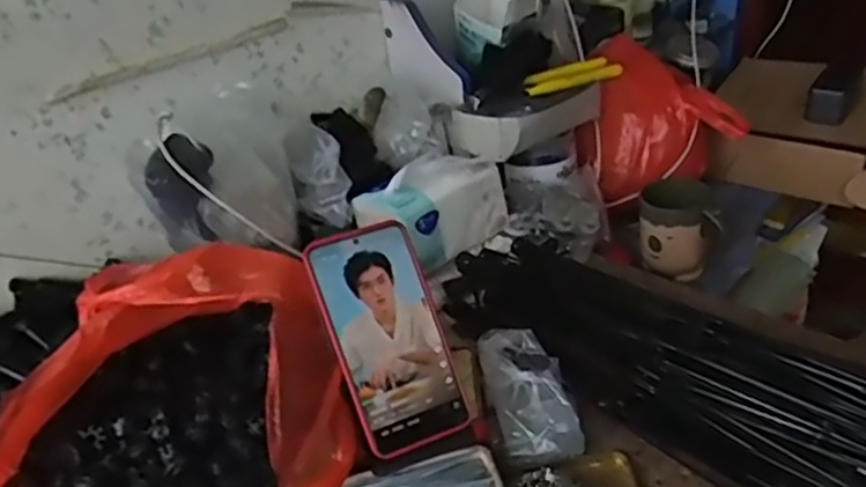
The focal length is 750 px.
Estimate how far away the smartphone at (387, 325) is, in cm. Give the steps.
Edge pixels: (351, 230), (426, 445)
Actual size across the line of sight ≈ 16.6 cm
Apparent size = √((426 − 351)² + (445 − 230)²) = 228 px
Depth = focal length × actual size / apparent size = 750 × 16.6 / 228 = 54.6 cm
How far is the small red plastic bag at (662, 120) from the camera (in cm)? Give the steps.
Edge pixels: (601, 43), (740, 138)
Actual size across the line of sight ≈ 21.7 cm
Apparent size = √((740 − 601)² + (138 − 43)²) = 168 px
Depth = focal length × actual size / apparent size = 750 × 21.7 / 168 = 96.9 cm
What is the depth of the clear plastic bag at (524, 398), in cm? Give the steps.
Edge pixels: (506, 328), (550, 464)
Actual size across the line of sight ≈ 11.6 cm
Apparent size = √((550 − 506)² + (464 − 328)²) = 143 px
Depth = focal length × actual size / apparent size = 750 × 11.6 / 143 = 60.8 cm
